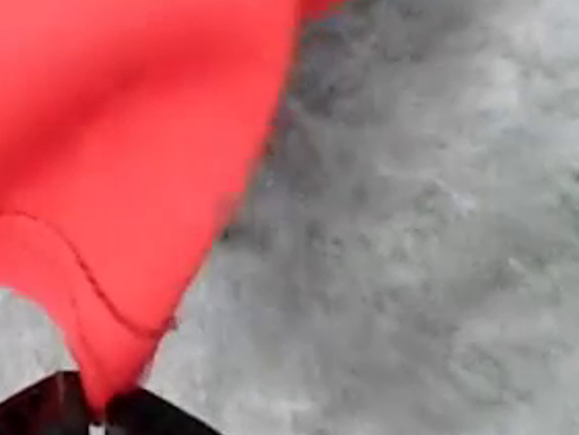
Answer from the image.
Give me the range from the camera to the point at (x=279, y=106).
Its depth is about 15.4 cm.
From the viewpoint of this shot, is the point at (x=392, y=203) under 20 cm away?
Yes.
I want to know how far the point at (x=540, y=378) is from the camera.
It's about 17.4 cm away.
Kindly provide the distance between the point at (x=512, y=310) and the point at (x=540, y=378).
I get 1.4 cm.
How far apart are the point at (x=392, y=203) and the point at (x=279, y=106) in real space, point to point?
Estimated: 2.6 cm.
